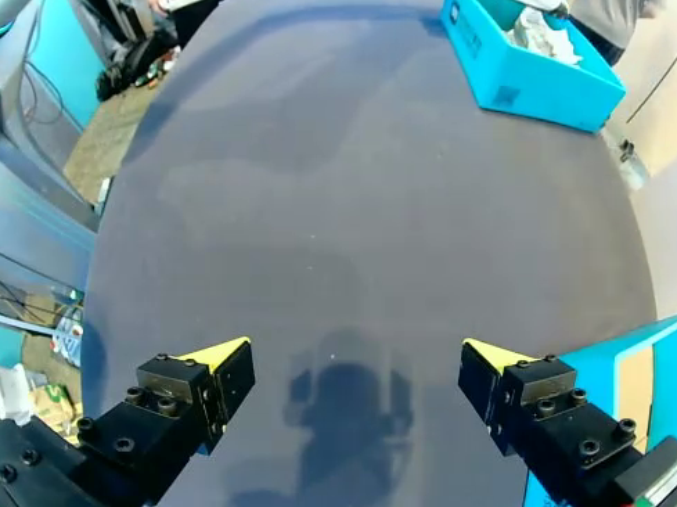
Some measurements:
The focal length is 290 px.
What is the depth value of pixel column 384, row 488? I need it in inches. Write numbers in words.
Ten inches.
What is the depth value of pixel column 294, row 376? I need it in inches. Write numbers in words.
Twelve inches.
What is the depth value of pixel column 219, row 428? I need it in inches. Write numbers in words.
Three inches.
